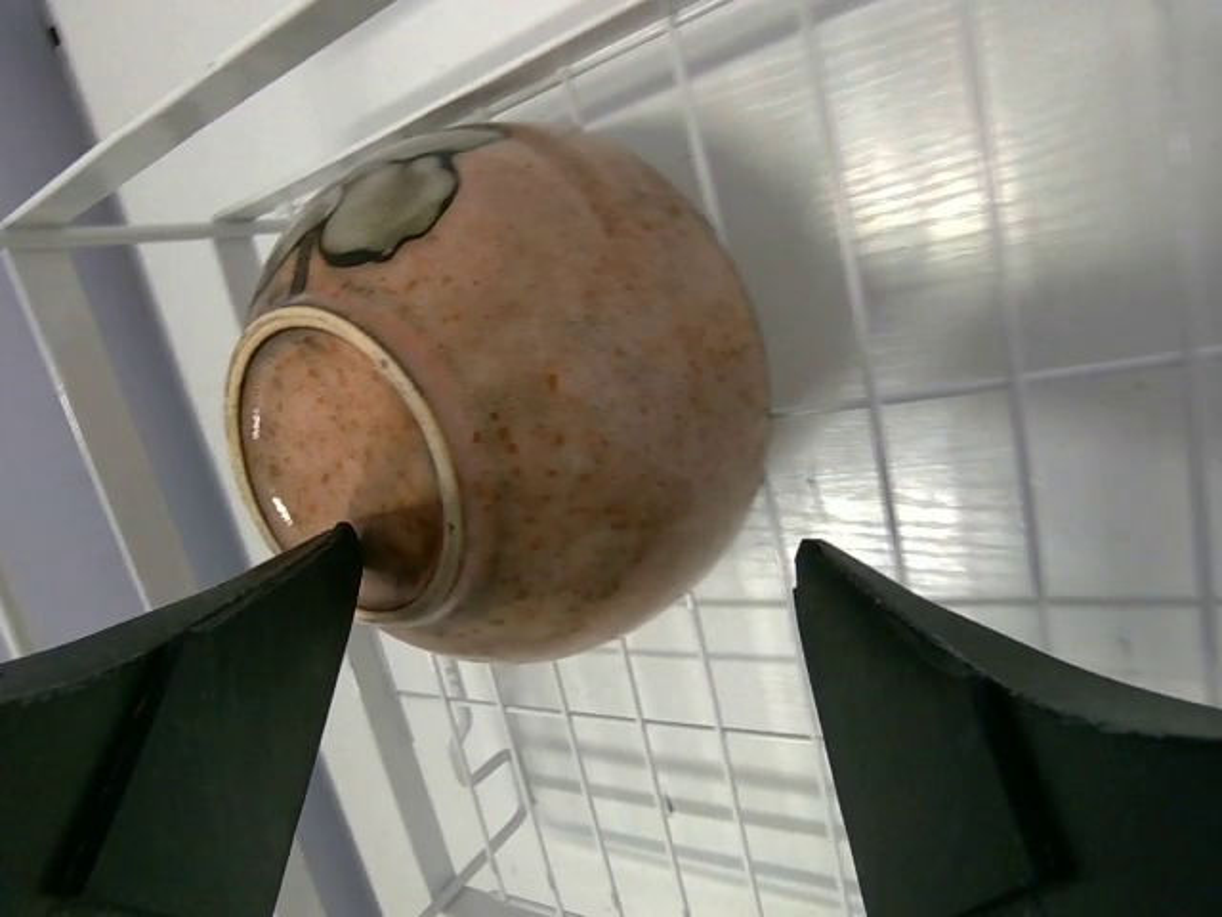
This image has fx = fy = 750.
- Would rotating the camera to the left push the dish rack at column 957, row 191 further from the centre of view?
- yes
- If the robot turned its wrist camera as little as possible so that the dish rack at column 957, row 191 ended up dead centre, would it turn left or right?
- right
